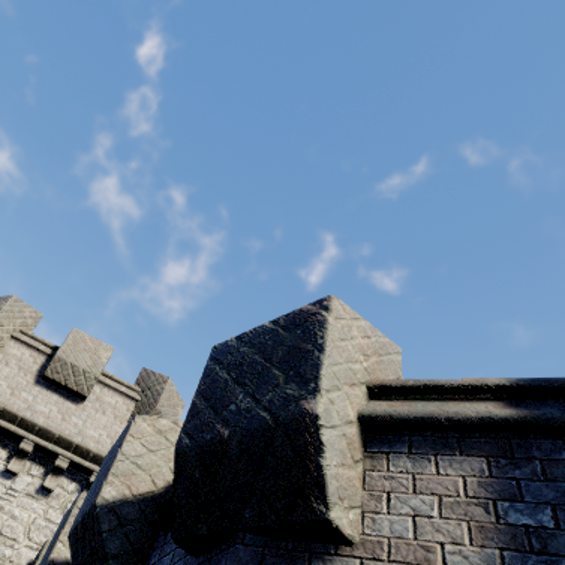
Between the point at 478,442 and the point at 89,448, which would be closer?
the point at 478,442

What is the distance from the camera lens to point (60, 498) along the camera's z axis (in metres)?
11.0

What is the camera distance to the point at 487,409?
3336 millimetres

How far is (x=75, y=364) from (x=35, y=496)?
3.66 metres

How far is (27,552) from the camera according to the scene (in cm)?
979

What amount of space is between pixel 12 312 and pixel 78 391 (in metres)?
3.08

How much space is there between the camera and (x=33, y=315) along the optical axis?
13.6 metres

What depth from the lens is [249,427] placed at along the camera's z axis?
330cm

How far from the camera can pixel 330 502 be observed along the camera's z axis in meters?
2.75

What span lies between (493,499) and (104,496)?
380 cm

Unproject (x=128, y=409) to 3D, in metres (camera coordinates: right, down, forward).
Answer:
(-4.54, 3.78, 13.21)

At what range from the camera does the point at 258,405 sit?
11.2ft

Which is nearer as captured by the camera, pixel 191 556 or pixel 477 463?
pixel 477 463

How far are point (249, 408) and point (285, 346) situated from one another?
0.60m

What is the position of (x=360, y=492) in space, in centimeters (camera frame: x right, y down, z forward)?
(50, 138, 306)

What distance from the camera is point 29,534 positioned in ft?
33.0

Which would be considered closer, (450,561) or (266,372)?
(450,561)

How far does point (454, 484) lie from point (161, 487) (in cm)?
345

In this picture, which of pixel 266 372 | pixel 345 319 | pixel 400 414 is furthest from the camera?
pixel 345 319

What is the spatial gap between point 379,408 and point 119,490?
317 cm

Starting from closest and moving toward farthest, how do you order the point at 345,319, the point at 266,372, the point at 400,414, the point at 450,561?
the point at 450,561 → the point at 400,414 → the point at 266,372 → the point at 345,319

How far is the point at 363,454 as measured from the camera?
3310 millimetres

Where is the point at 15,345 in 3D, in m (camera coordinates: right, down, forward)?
(-7.61, 1.81, 12.58)
